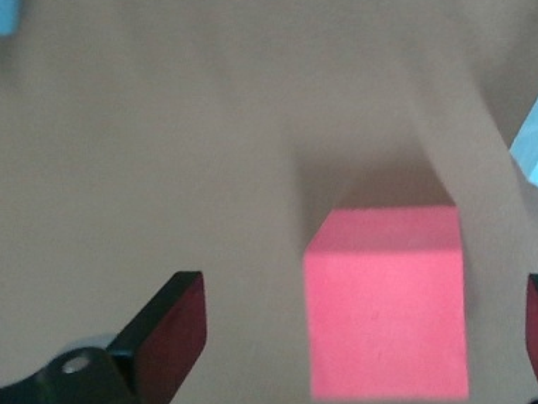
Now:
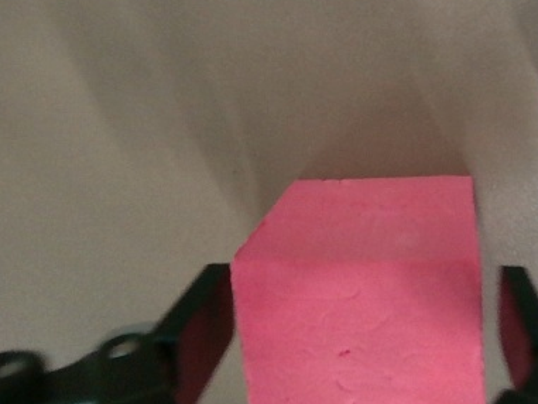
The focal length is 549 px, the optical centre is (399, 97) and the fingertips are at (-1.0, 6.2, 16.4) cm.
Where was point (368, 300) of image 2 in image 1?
[391, 281]
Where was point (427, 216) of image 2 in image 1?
[427, 228]
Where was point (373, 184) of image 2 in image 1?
[388, 212]
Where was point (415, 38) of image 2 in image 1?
[418, 111]
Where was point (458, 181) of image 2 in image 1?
[447, 207]
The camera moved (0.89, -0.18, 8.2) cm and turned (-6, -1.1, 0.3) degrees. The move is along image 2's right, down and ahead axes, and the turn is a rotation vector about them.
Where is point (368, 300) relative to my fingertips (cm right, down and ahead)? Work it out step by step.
Match in image 1: (391, 281)
Lens distortion: small
Without the rotation = (391, 281) rotated by (6, 1.1, -0.3) degrees = (402, 219)
Parallax in y = 219 - 300 = -81 px
Pixels from centre = 219 - 97 = 122 px
Depth = (focal length × move down - pixels from centre × move ahead) / parallax = (549 × (-0.18) - 122 × 8.2) / (-81) = (-98.82 - 1000.4) / (-81) = -1099.22 / (-81) = 13.6 cm
Right of the camera = (x - centre x) × depth / focal length = (368 - 399) × 13.6 / 549 = -0.8 cm
Down from the camera = (y - centre y) × depth / focal length = (300 - 97) × 13.6 / 549 = 5.0 cm
From the fingertips = (right, down, depth) - fingertips = (-0.8, 5.0, 13.6) - (-1.0, 6.2, 16.4) = (0.2, -1.2, -2.8) cm
Is that point where the fingertips would close? maybe
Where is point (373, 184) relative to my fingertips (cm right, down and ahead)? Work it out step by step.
Match in image 1: (388, 212)
Lens distortion: small
Without the rotation = (388, 212) rotated by (6, 1.1, -0.3) degrees = (399, 153)
Parallax in y = 153 - 184 = -31 px
Pixels from centre = 153 - 97 = 56 px
Depth = (focal length × move down - pixels from centre × move ahead) / parallax = (549 × (-0.18) - 56 × 8.2) / (-31) = (-98.82 - 459.2) / (-31) = -558.02 / (-31) = 18.0 cm
Right of the camera = (x - centre x) × depth / focal length = (373 - 399) × 18.0 / 549 = -0.9 cm
Down from the camera = (y - centre y) × depth / focal length = (184 - 97) × 18.0 / 549 = 2.9 cm
From the fingertips = (right, down, depth) - fingertips = (-0.9, 2.9, 18.0) - (-1.0, 6.2, 16.4) = (0.1, -3.3, 1.6) cm
Is that point where the fingertips would close? no
